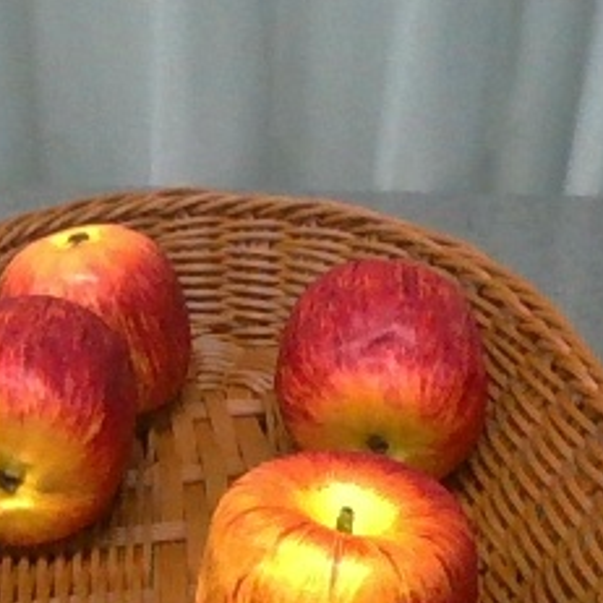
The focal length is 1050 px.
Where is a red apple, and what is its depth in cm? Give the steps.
Location: (382, 345)
Edge pixels: (283, 338), (485, 382)
Apparent size = √((485 - 283)² + (382 - 338)²) = 207 px
Real size ≈ 6.5 cm
Depth = focal length × real size / apparent size = 1050 × 6.5 / 207 = 33.0 cm
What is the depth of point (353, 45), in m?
0.63
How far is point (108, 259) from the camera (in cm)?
35.6
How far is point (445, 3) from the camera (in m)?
0.60
